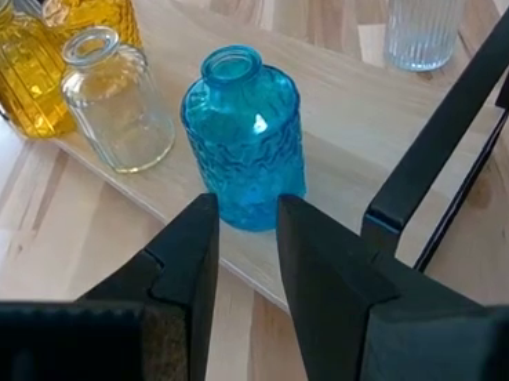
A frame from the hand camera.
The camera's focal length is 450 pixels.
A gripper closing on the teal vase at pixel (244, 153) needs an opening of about 5.9cm.
